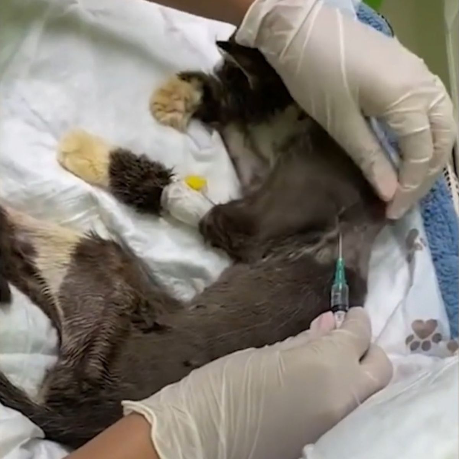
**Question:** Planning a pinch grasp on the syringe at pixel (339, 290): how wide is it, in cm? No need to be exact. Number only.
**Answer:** 1

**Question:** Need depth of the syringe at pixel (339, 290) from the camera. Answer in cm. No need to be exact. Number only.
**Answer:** 86

